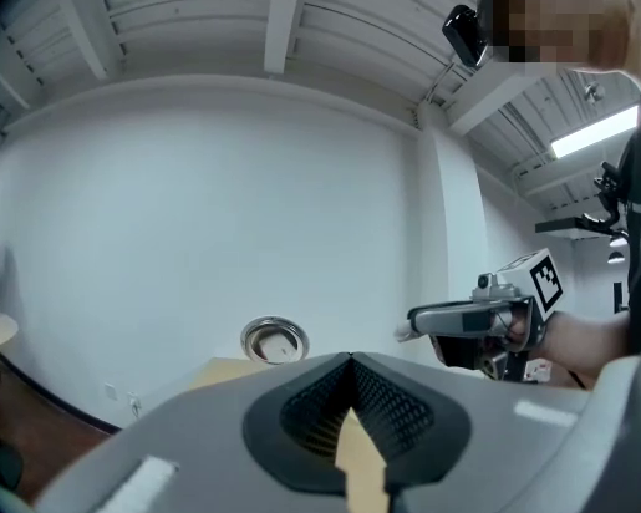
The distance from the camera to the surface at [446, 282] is 39.6 in.
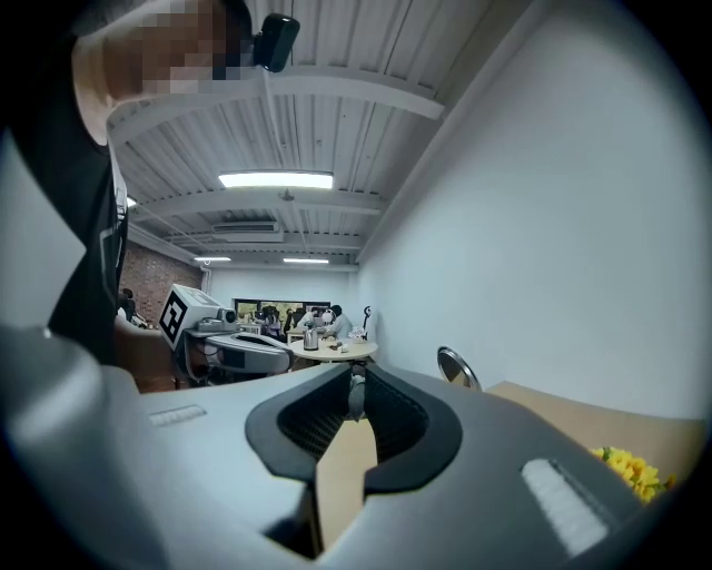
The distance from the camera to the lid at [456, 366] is 9.3 in.
